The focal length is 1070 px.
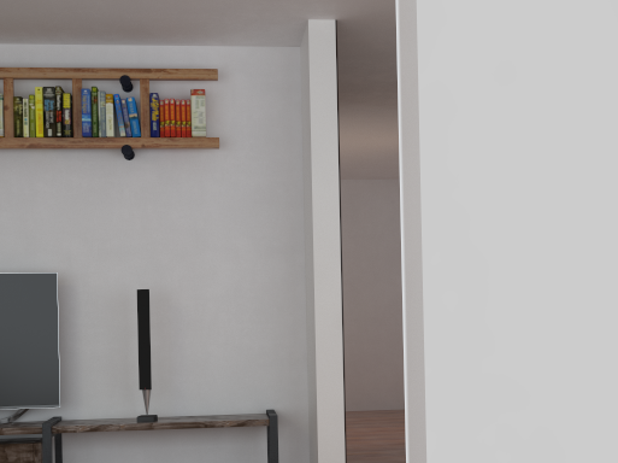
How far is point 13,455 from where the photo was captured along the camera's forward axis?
5429 mm

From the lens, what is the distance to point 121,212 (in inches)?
231

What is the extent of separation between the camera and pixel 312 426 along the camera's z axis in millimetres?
5605

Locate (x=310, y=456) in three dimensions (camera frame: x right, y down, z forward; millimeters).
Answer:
(5, 1230, 5785)

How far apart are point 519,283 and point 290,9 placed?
4.52m

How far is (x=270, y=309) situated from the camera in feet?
19.3

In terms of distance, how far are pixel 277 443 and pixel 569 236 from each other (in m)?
4.66

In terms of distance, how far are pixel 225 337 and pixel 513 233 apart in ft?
16.4

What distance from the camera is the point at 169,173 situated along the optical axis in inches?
233

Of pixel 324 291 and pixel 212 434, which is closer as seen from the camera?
pixel 324 291

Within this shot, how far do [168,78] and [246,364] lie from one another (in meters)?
1.59

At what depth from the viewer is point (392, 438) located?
872 centimetres

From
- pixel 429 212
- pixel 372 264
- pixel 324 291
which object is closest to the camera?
pixel 429 212

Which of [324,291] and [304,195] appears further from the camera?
[304,195]

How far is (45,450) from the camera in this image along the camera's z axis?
5.36 m

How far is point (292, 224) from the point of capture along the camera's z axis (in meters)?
5.94

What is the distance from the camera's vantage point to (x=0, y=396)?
5545 mm

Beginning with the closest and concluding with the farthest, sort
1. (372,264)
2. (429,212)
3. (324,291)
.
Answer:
1. (429,212)
2. (324,291)
3. (372,264)

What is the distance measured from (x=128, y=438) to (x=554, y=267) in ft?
16.7

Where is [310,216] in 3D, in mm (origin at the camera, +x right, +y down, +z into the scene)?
(7, -76, 5554)

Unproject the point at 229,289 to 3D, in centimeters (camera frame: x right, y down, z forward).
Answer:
(-44, 32, 588)

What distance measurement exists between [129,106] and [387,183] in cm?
618

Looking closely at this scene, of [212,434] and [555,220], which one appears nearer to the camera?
[555,220]
